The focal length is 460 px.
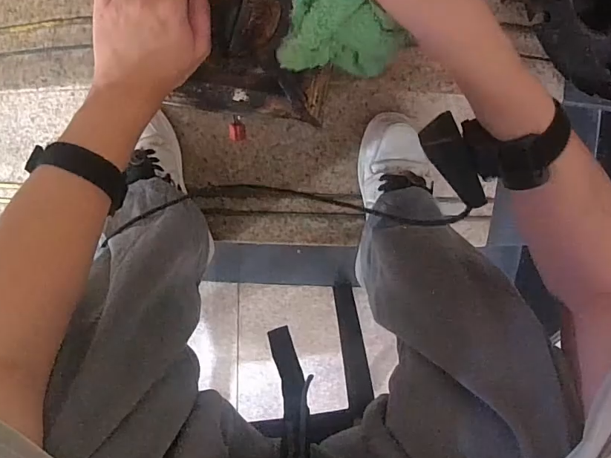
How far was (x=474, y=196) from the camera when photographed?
0.327m

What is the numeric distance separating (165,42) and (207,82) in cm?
7.4

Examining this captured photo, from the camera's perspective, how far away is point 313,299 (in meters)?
0.980

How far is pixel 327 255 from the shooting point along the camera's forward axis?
0.930 m

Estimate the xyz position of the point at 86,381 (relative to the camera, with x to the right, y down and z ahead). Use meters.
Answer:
(-0.134, 0.101, 0.254)

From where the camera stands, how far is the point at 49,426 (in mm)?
211

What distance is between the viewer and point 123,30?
0.305 m

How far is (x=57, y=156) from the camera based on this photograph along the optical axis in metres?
0.291

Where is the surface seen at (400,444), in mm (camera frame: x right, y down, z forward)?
(70, 147, 286)

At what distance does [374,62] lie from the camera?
313mm

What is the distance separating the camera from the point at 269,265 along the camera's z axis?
0.942 metres

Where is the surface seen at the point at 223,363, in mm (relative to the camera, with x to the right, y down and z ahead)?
(-186, 323, 1044)

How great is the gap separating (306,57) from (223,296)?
74.8cm

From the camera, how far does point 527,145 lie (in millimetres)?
258
